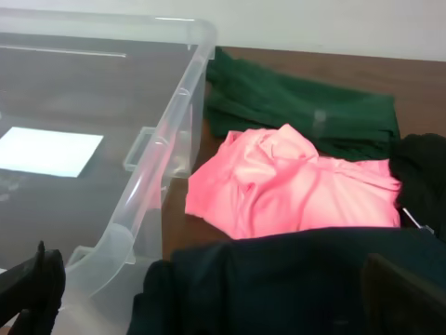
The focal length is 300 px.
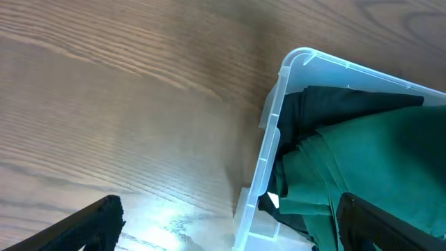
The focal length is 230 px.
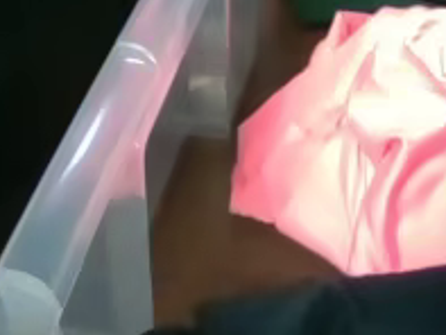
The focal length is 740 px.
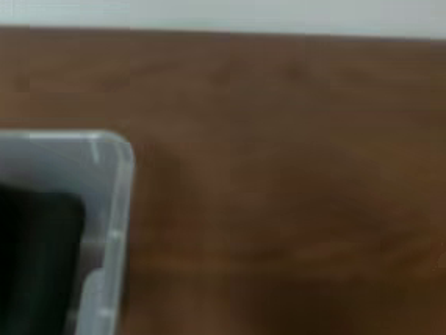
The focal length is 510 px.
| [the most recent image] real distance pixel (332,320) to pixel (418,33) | 43.0 cm |
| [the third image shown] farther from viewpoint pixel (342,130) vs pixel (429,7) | pixel (429,7) |
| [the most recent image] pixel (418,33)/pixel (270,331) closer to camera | pixel (270,331) |
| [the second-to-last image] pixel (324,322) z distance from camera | 20.0 cm |
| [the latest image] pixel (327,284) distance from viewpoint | 45.2 cm |
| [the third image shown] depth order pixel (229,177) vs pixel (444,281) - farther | pixel (229,177) |
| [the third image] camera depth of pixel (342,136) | 27.0 cm |
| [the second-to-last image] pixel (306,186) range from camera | 26.8 cm |
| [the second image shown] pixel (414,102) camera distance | 28.3 cm |
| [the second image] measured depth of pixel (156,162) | 36.1 cm |
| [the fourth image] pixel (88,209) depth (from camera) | 42.9 cm |
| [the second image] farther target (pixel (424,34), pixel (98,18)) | pixel (424,34) |
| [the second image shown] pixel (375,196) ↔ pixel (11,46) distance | 54.5 cm |
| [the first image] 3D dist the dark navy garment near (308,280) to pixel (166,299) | 8.8 cm |
